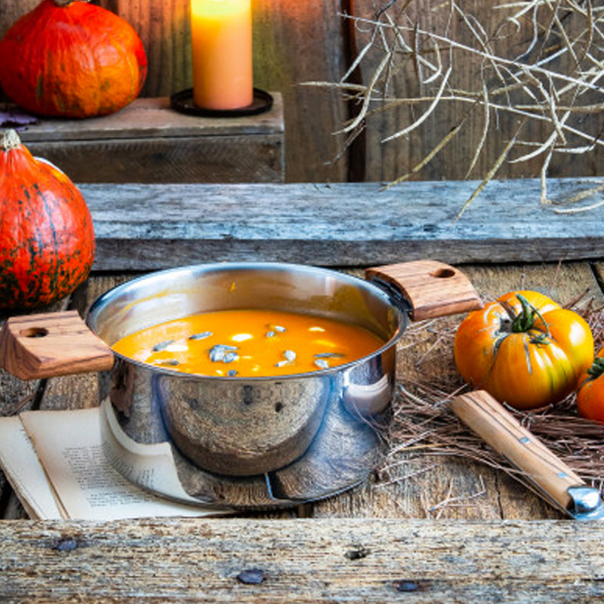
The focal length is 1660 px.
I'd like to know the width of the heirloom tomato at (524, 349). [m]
Around 0.083 m
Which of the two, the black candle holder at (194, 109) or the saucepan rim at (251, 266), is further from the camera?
The black candle holder
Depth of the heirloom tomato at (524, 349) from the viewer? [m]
Around 0.988 m
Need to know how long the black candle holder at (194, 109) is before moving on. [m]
Around 0.110 m
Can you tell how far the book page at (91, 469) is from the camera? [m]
Around 0.938 m
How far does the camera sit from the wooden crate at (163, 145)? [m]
Around 1.736 m
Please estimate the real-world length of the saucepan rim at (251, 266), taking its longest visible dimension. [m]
Around 0.186 m
